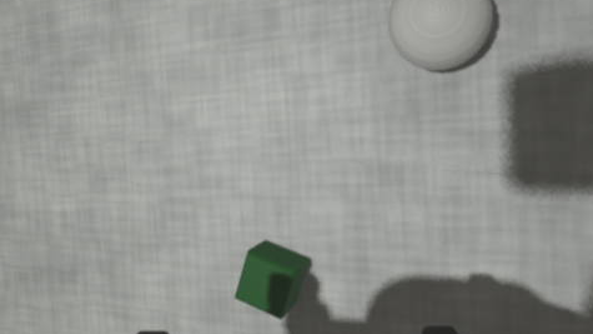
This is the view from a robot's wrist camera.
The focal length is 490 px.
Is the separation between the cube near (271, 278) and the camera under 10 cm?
Nope
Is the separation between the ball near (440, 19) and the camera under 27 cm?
Yep
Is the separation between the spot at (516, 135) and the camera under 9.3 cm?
Nope
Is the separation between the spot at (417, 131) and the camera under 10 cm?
Nope
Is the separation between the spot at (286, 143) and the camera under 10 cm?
Nope
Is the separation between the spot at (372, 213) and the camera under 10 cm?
Nope
